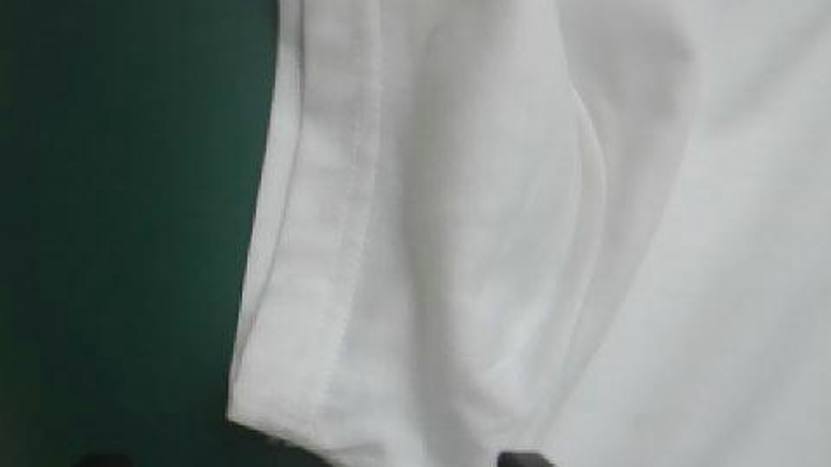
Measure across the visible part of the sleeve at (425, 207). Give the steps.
True size ≈ 11.1 cm
Endpoints: (261, 189), (648, 233)
Size in the image = sqrt((648 - 261)^2 + (233 - 189)^2) = 389 px
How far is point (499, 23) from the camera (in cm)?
22.1
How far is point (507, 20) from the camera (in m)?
0.221
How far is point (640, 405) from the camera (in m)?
0.239
